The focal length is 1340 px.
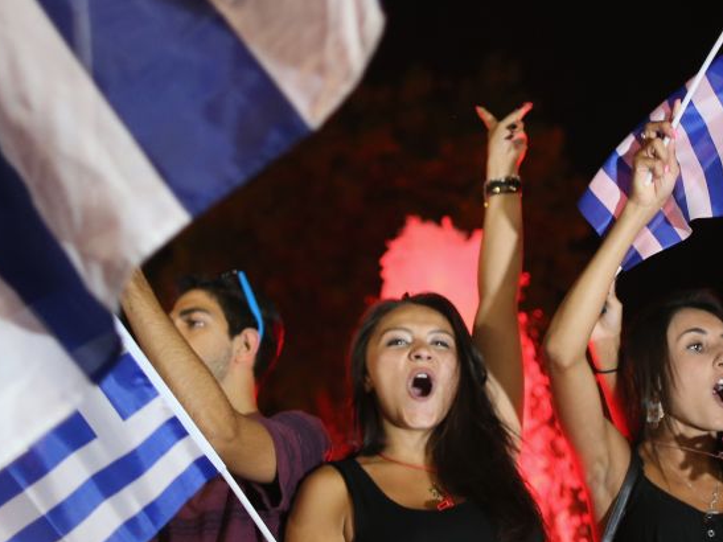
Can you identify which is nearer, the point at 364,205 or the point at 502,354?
the point at 502,354

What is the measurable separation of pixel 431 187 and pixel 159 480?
8356mm

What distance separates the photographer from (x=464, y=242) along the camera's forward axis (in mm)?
9452

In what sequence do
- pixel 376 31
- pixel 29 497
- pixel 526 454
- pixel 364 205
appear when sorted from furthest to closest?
pixel 364 205, pixel 526 454, pixel 29 497, pixel 376 31

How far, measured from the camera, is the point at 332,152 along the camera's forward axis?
11165 mm

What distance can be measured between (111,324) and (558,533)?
7.46 m

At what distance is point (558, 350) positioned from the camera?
391cm

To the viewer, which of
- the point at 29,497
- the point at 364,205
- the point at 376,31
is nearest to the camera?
the point at 376,31

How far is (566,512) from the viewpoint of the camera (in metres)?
9.23

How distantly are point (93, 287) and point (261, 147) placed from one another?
13.7 inches

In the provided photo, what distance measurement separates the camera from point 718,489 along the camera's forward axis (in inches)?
156

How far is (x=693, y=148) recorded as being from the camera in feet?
14.7

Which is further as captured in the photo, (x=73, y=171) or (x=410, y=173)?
(x=410, y=173)

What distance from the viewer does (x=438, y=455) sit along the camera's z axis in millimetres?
3828

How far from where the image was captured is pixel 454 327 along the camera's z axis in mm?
3972

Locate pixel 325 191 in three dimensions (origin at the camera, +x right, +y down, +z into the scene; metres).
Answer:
(-0.30, -0.67, 11.10)

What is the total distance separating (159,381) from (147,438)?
0.18m

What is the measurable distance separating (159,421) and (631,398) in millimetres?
1793

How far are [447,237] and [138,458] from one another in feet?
22.7

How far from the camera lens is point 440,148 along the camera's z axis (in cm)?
1118

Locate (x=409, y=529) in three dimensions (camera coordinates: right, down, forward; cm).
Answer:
(12, 67, 350)

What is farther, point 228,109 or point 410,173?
point 410,173

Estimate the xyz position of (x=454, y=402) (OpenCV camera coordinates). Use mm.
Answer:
(270, 383, 3908)
